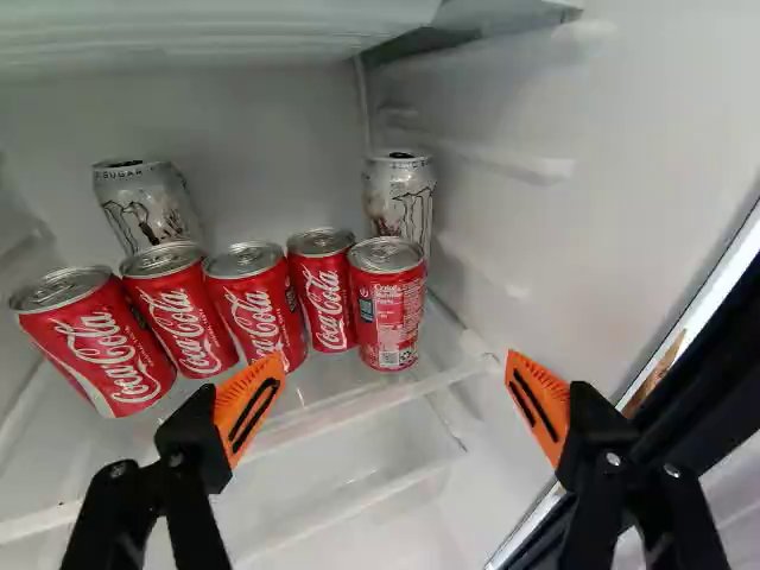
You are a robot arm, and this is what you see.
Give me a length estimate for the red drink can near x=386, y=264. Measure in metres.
It measures roughly 0.109 m.
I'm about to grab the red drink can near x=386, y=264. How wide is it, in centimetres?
I'd say 5.3 cm.
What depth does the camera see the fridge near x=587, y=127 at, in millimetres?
I'd say 141 mm.
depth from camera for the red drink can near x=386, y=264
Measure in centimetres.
19.7 cm, roughly.
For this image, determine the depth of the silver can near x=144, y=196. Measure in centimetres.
Estimated at 21.9 cm.
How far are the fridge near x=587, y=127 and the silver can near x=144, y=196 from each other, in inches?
Estimated: 11.9 in.
